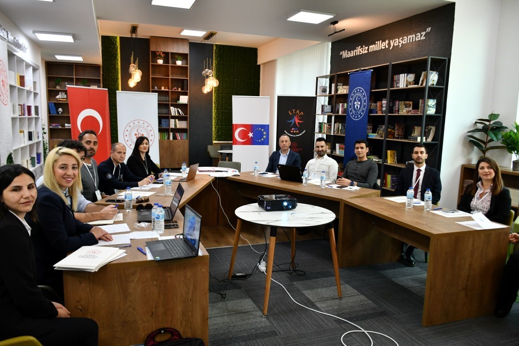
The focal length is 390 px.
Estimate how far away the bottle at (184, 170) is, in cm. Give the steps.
Edges: (183, 161), (183, 177)
Real span ~ 21.6 cm
Span in pixels = 177 - 161 = 16 px
Distance from the camera = focal length * real span / span in pixels = 390 * 21.6 / 16 = 526.5 cm
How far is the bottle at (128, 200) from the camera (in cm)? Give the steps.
Edges: (128, 187), (128, 210)
Real span ~ 20.0 cm
Span in pixels = 210 - 187 = 23 px
Distance from the camera = focal length * real span / span in pixels = 390 * 20.0 / 23 = 339.1 cm
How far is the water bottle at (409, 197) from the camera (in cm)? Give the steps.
Edges: (410, 187), (409, 208)
Real span ~ 20.8 cm
Span in pixels = sqrt((410 - 409)**2 + (208 - 187)**2) = 21 px
Distance from the camera = focal length * real span / span in pixels = 390 * 20.8 / 21 = 386.3 cm
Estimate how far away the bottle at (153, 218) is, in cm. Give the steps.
Edges: (155, 202), (152, 230)
Real span ~ 20.0 cm
Span in pixels = sqrt((155 - 152)**2 + (230 - 202)**2) = 28 px
Distance from the camera = focal length * real span / span in pixels = 390 * 20.0 / 28 = 278.6 cm
